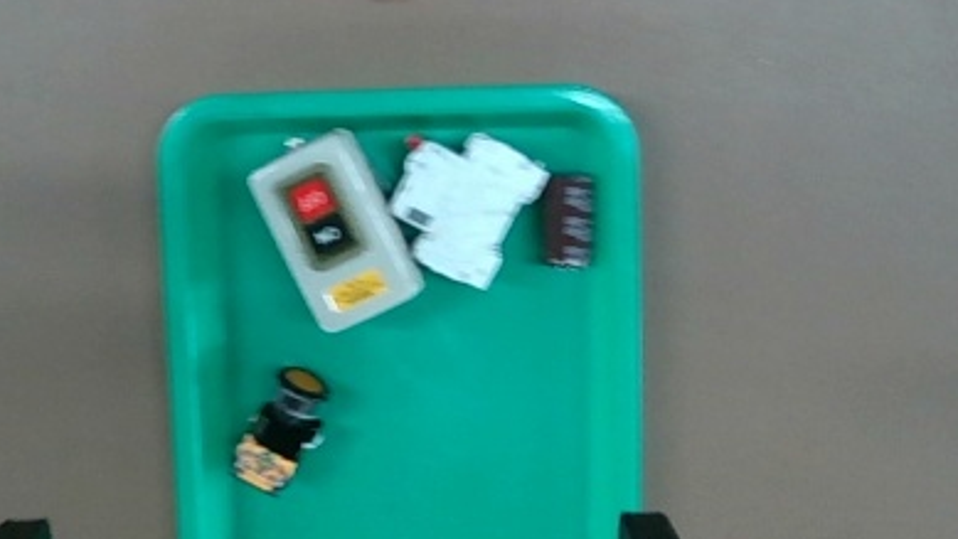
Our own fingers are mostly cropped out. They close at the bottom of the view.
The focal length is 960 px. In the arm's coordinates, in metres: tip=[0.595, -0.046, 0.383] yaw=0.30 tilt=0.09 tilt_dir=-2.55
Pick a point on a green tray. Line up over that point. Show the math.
Green tray: pixel (446, 532)
Going straight down, the gripper lands at: (441, 213)
Error right in the image ≈ 0.000 m
Error up in the image ≈ -0.199 m
Image right, in the arm's axes = (cos(yaw), sin(yaw)) = (cos(0.30), sin(0.30)) = (0.955, 0.296)
Image up, in the arm's axes = (-sin(yaw), cos(yaw)) = (-0.296, 0.955)
Move = error right × image right + error up × image up = 0.000 × (0.955, 0.296) + (-0.199) × (-0.296, 0.955) = (0.059, -0.190) m
Target = tip + move = (0.595, -0.046) + (0.059, -0.190) = (0.654, -0.236) m
Length of the move = √(0.059² + (-0.190)²) = 0.199 m
Already lined up (within 0.02 m)? 0.199 ≥ 0.02, so no
